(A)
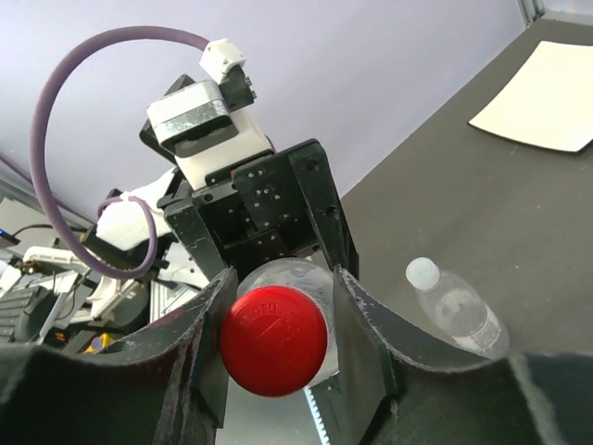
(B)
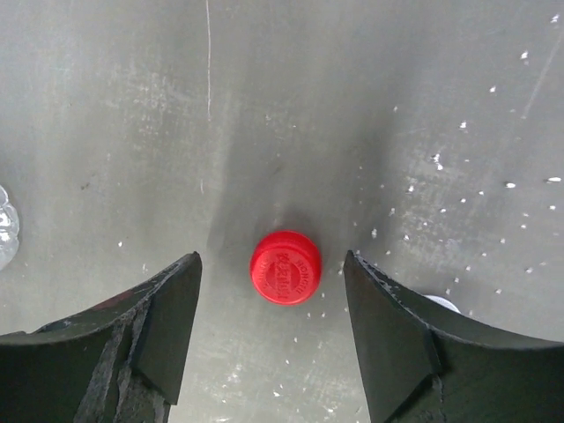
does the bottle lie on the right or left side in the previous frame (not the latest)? right
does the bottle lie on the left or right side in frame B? left
